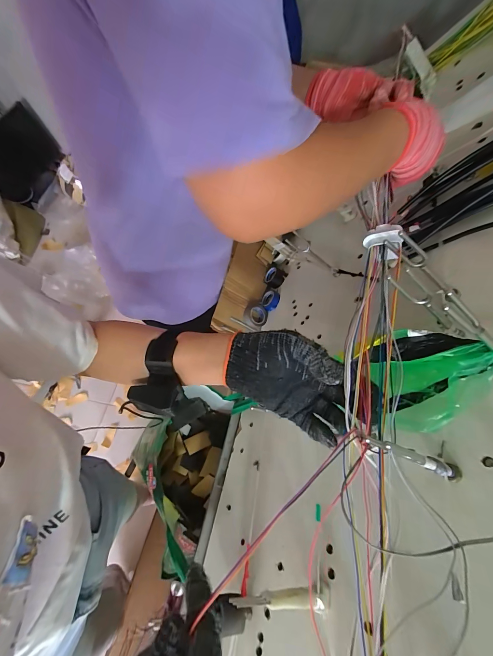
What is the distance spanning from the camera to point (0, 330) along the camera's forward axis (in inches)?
9.53

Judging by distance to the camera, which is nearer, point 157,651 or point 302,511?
point 157,651

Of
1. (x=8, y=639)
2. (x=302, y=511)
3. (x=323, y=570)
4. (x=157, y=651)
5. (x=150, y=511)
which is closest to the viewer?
(x=157, y=651)

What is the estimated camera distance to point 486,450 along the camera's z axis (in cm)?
29.0

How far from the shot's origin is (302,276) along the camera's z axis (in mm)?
701

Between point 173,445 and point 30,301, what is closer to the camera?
point 30,301

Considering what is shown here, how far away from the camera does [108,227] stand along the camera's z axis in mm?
458

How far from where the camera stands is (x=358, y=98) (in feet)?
1.471

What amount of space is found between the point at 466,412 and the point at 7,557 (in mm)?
430

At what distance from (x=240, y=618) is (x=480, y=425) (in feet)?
1.344

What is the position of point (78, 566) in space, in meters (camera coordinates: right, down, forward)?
(-0.210, 0.298, 0.353)

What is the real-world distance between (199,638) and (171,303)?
48.5 centimetres

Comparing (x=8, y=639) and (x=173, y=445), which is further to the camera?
(x=173, y=445)

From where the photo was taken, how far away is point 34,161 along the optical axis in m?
1.917

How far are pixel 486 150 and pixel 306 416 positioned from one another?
46.6 cm

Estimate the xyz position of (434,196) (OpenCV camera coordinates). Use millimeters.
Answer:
(312, -218, 470)

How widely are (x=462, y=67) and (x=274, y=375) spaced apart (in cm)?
78.3

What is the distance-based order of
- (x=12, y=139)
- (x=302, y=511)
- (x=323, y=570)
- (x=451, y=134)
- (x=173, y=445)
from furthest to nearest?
(x=12, y=139), (x=173, y=445), (x=451, y=134), (x=302, y=511), (x=323, y=570)

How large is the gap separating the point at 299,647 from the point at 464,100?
856 mm

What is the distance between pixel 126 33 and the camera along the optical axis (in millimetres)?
214

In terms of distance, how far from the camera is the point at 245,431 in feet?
1.945

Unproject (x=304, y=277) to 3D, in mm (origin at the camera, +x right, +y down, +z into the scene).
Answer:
(144, -126, 700)

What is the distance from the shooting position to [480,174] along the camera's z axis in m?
0.427
